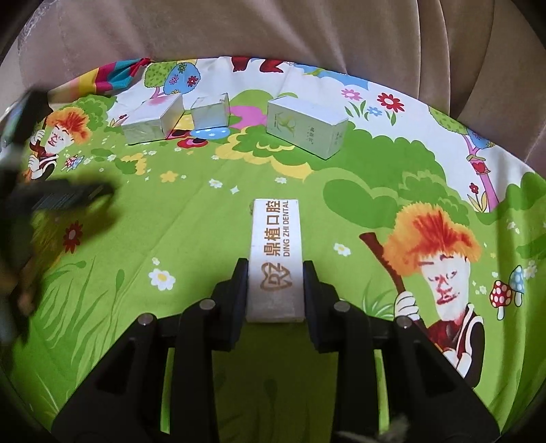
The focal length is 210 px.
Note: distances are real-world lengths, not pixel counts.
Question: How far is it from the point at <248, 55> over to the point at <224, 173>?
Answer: Approx. 26.7 centimeters.

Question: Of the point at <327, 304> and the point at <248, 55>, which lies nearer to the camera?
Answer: The point at <327, 304>.

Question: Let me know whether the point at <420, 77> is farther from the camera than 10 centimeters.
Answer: Yes.

